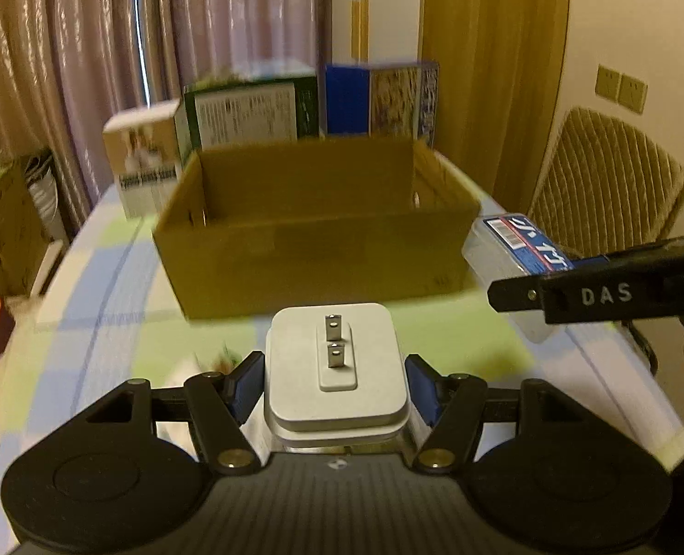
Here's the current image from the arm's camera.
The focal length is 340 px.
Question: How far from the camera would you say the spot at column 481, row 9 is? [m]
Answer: 0.597 m.

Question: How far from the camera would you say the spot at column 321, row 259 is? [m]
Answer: 0.346 m.

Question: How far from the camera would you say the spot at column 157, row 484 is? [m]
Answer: 0.047 m.

